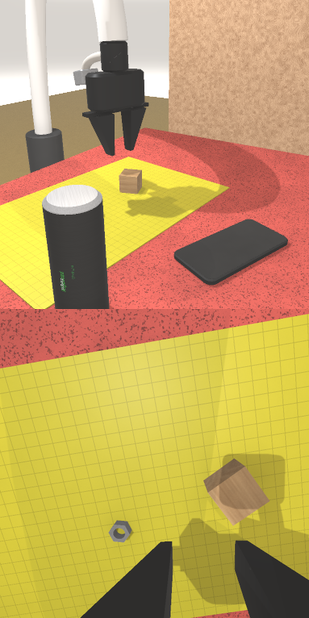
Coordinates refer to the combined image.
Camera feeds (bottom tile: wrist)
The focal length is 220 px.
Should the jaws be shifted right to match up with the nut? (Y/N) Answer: N
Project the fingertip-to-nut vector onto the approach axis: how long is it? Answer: 77mm
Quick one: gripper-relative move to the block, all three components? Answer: right by 27mm / up by 19mm / forward by 48mm
